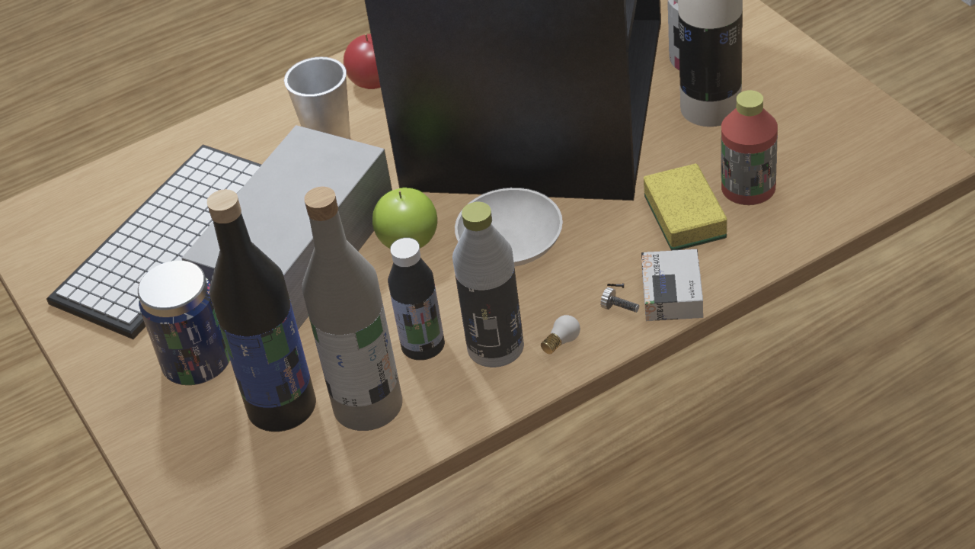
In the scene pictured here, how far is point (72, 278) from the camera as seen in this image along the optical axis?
6.346 ft

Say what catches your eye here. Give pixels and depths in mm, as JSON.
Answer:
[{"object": "bottle", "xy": [257, 324], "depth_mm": 1643}, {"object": "bolt", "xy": [613, 300], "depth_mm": 1825}]

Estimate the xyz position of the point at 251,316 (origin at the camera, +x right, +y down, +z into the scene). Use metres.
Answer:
(-0.234, 0.041, 1.633)

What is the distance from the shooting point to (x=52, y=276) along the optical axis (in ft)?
6.45

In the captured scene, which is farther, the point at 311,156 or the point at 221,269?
the point at 311,156

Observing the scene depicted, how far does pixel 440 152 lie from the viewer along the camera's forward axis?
1.95 m

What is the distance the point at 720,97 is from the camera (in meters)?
2.01

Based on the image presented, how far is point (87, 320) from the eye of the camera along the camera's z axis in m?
1.90

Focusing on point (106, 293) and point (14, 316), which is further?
point (14, 316)

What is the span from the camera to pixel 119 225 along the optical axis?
2.02 metres

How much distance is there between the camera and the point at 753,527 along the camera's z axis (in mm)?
2446

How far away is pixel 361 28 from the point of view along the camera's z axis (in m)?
3.43

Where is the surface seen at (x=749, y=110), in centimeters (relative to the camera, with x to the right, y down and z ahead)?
(29.5, -18.5, 185.3)

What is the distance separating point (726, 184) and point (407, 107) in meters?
0.38

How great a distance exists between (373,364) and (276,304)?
0.395 feet

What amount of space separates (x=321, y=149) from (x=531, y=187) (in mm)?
254

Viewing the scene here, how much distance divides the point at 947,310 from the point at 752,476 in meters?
0.47

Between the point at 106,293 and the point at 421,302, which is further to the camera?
the point at 106,293
